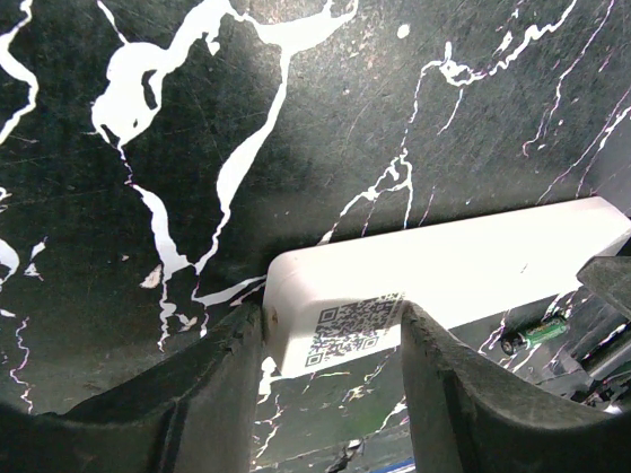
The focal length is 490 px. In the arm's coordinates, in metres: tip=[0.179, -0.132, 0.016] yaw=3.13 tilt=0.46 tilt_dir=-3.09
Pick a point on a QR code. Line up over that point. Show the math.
QR code: pixel (352, 327)
Where the gripper would land: (331, 306)
Gap right in the picture ≈ 0.001 m
Gap up in the picture ≈ 0.004 m
Picture right, in the arm's axes = (cos(yaw), sin(yaw)) = (cos(3.13), sin(3.13)) = (-1.000, 0.012)
Picture up, in the arm's axes = (-sin(yaw), cos(yaw)) = (-0.012, -1.000)
Move = gap right × picture right + gap up × picture up = 0.001 × (-1.000, 0.012) + 0.004 × (-0.012, -1.000) = (-0.001, -0.004) m
Goal = tip + move = (0.179, -0.132) + (-0.001, -0.004) = (0.178, -0.136) m
Length of the move = √((-0.001)² + (-0.004)²) = 0.004 m
Lined up to begin with (within 0.02 m)? 0.004 < 0.02, so yes
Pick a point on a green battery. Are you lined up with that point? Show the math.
Green battery: pixel (518, 340)
Where the gripper would land: (331, 306)
Gap right in the picture ≈ 0.114 m
Gap up in the picture ≈ -0.110 m
Picture right, in the arm's axes = (cos(yaw), sin(yaw)) = (cos(3.13), sin(3.13)) = (-1.000, 0.012)
Picture up, in the arm's axes = (-sin(yaw), cos(yaw)) = (-0.012, -1.000)
Move = gap right × picture right + gap up × picture up = 0.114 × (-1.000, 0.012) + (-0.110) × (-0.012, -1.000) = (-0.113, 0.111) m
Goal = tip + move = (0.179, -0.132) + (-0.113, 0.111) = (0.066, -0.021) m
Length of the move = √((-0.113)² + 0.111²) = 0.158 m
Lined up (within 0.02 m)? 0.158 ≥ 0.02, so no
